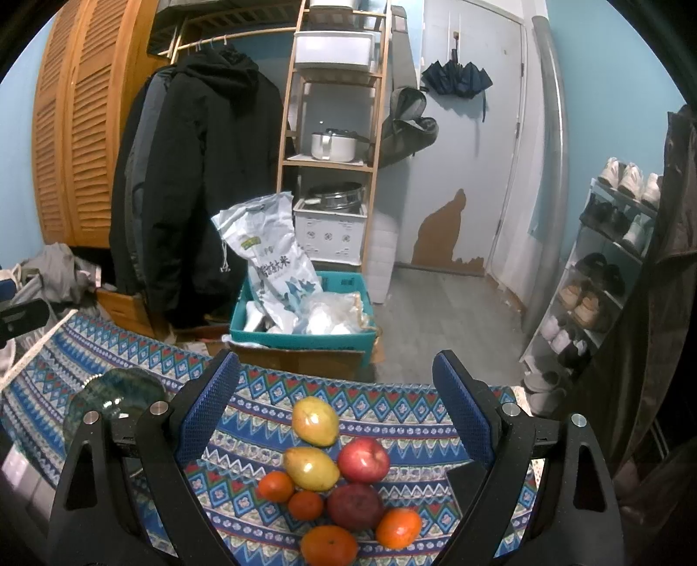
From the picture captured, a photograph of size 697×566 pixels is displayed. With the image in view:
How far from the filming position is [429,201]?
1536 mm

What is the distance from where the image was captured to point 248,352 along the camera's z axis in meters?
0.61

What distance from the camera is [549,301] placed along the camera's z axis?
1.06 m

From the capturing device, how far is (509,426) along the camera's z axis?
61mm

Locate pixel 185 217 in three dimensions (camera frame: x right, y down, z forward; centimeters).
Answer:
(-38.3, -16.4, 59.0)

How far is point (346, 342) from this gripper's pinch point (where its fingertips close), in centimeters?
50.0

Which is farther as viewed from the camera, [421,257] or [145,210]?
[421,257]

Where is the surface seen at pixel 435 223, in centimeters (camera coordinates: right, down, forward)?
(62.8, -37.3, 160.3)

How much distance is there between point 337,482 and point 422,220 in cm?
155.3

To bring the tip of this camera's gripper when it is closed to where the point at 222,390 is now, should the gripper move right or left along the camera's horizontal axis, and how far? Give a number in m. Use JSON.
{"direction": "left", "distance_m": 0.043}

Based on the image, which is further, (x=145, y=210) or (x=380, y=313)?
(x=380, y=313)

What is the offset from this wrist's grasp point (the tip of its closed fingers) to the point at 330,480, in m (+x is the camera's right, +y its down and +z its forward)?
(-0.009, 0.221, 0.151)

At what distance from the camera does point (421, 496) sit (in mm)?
290

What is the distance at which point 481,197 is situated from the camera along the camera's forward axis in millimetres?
1492

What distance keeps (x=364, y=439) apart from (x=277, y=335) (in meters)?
0.33

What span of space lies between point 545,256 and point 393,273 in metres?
0.93

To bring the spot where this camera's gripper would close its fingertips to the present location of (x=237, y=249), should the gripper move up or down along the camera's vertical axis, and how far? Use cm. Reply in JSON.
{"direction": "up", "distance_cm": 11.1}

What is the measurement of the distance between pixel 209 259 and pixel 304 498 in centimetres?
64.8

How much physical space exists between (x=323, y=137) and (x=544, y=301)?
1.29m

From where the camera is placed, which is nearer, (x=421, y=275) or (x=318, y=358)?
(x=318, y=358)

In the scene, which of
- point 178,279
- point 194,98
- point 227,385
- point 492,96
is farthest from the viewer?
point 492,96

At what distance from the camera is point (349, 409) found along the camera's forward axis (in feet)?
1.36

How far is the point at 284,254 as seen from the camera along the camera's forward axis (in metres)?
0.72

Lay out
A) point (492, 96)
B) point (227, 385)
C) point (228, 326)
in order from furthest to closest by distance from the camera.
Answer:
1. point (492, 96)
2. point (228, 326)
3. point (227, 385)

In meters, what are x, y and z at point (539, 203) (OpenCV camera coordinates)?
(1.213, -0.472, 1.229)

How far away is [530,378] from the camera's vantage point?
88.1 cm

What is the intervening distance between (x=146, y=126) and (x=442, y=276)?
5.778 ft
